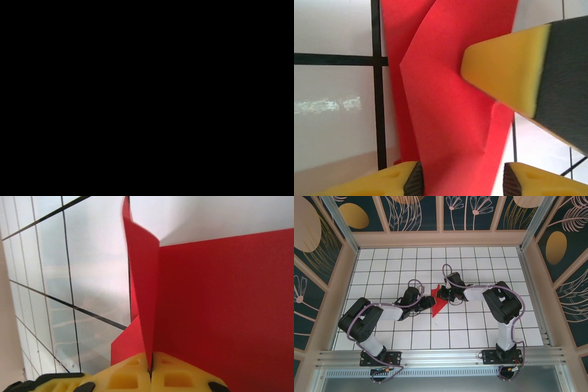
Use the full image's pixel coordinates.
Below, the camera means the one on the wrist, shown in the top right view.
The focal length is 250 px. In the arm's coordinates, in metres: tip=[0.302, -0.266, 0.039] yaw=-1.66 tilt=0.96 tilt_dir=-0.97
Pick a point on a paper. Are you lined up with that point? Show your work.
Paper: at (449, 87)
Spot straight below the gripper: (419, 162)
Gap right in the image ≈ 0.015 m
Gap up in the image ≈ 0.034 m
Image right, in the arm's axes = (cos(yaw), sin(yaw)) = (cos(-1.66), sin(-1.66)) = (-0.089, -0.996)
Image up, in the arm's axes = (-sin(yaw), cos(yaw)) = (0.996, -0.089)
Move = gap right * image right + gap up * image up = 0.015 * (-0.089, -0.996) + 0.034 * (0.996, -0.089) = (0.033, -0.018) m
Goal = tip + move = (0.302, -0.266) + (0.033, -0.018) = (0.335, -0.284) m
Distance to move = sqrt(0.033^2 + (-0.018)^2) = 0.038 m
Lined up (within 0.02 m)? 0.038 >= 0.02, so no
